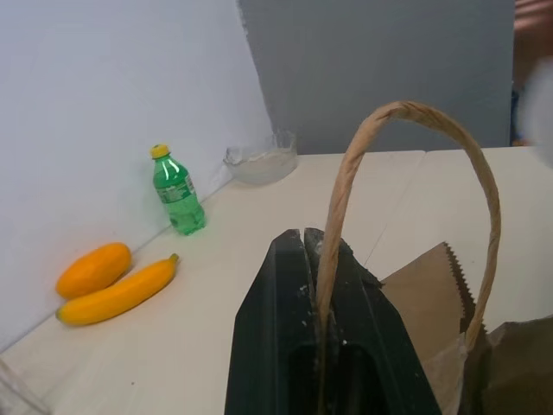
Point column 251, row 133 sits 0.825 m from the camera.
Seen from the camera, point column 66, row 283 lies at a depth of 0.489 m.
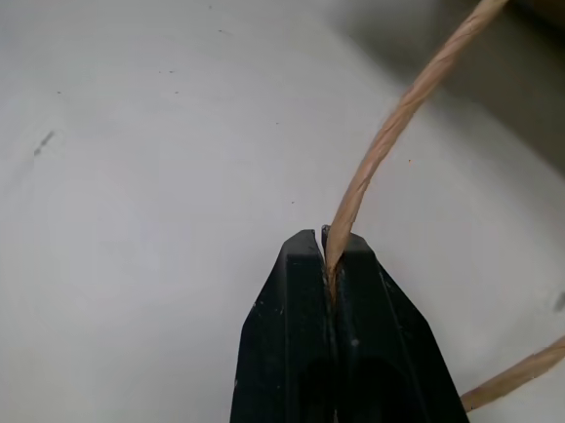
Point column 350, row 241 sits 0.080 m from the camera.
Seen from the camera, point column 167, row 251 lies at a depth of 0.110 m.
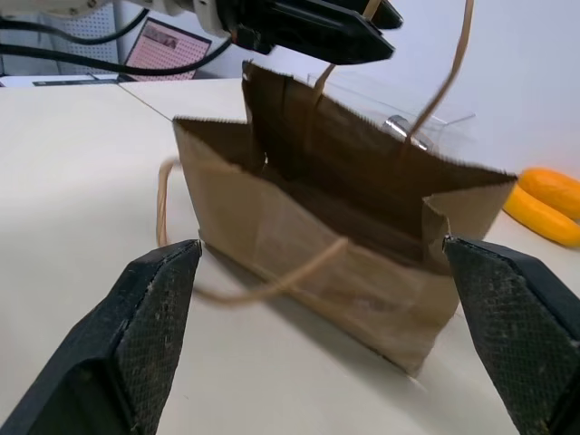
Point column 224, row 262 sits 0.307 m from the camera.
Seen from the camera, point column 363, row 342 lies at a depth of 0.258 m.
